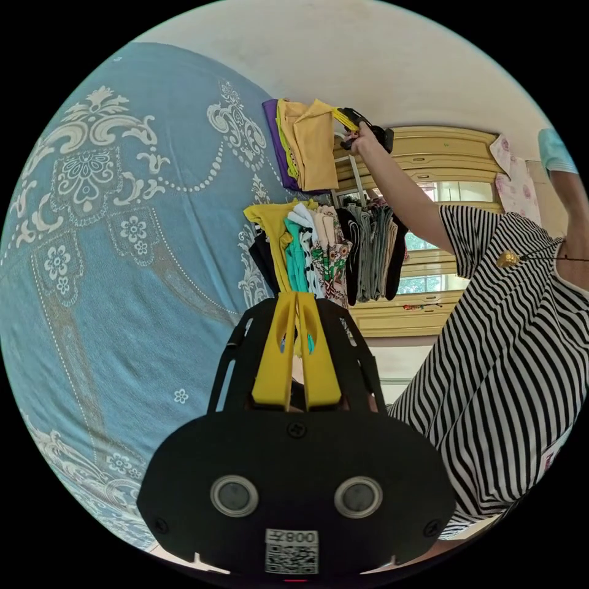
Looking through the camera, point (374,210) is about 45.5 cm away.
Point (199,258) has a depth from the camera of 21.7 cm.
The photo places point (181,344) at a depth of 19.3 cm.
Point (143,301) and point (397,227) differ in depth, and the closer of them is point (143,301).
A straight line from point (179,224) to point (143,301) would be 10.9 cm long.
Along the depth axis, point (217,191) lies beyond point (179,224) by 4.6 cm.
